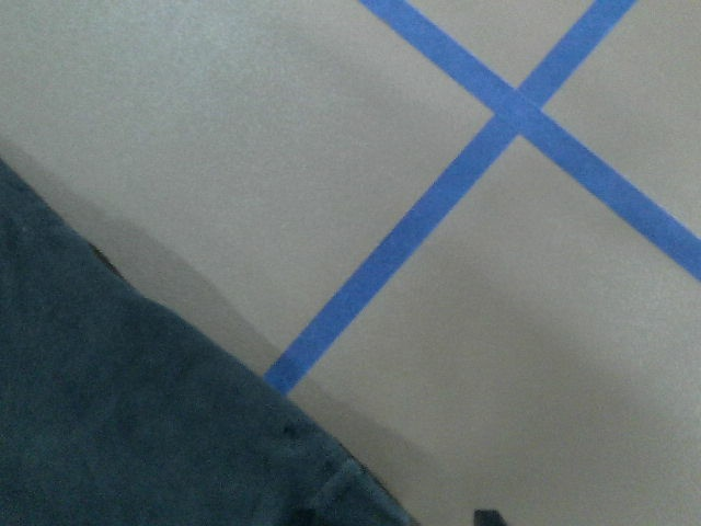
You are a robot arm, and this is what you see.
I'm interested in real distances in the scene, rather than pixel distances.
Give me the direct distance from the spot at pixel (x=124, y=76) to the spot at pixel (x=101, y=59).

The spot at pixel (x=124, y=76) and the spot at pixel (x=101, y=59) sit about 1.1cm from each other.

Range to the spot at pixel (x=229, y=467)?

The spot at pixel (x=229, y=467) is at a depth of 15.8cm.

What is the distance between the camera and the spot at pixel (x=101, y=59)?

From the look of it, the spot at pixel (x=101, y=59) is 18.2cm from the camera.

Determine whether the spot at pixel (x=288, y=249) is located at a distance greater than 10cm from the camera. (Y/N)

Y

